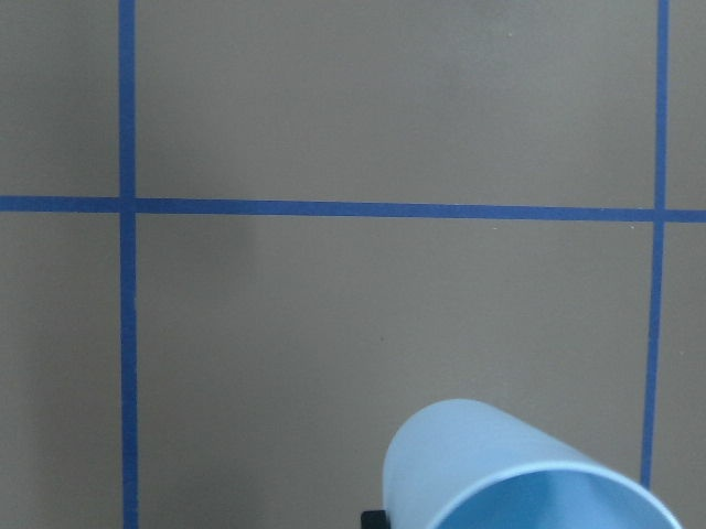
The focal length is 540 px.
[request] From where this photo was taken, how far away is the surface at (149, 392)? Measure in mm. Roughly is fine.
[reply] 368
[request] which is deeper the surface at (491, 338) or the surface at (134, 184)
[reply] surface at (491, 338)
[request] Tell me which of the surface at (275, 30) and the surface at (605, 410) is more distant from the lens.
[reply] surface at (605, 410)
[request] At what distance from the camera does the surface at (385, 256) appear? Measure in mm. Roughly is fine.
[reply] 394
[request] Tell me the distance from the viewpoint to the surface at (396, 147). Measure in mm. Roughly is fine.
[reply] 390
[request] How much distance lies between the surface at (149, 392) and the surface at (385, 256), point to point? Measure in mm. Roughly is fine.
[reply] 188
